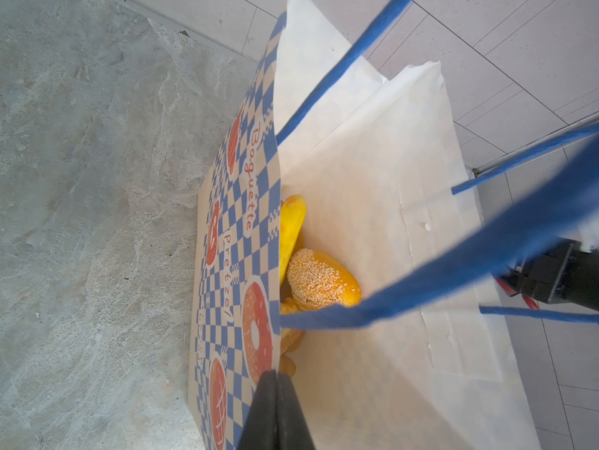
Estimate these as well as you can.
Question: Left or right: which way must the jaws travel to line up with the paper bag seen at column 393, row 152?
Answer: right

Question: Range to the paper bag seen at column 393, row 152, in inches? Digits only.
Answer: 8.9

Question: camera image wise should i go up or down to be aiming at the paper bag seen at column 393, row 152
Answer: up

